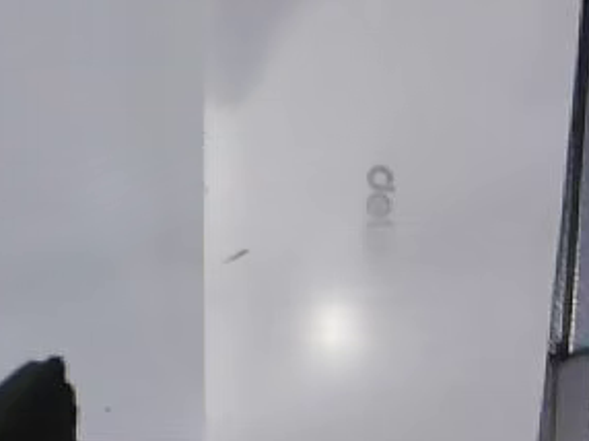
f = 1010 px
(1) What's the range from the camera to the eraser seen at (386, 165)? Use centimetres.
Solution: About 16.8 centimetres from the camera.
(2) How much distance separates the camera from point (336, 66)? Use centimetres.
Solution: Somewhere near 16.6 centimetres.
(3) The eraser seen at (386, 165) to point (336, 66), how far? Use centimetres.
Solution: My estimate is 1.8 centimetres.
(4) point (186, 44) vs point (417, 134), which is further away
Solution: The more distant is point (186, 44).
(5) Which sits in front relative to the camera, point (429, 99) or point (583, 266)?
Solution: Point (429, 99), it seems.
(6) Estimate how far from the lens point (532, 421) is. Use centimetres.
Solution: Point (532, 421) sits about 18.0 centimetres away.
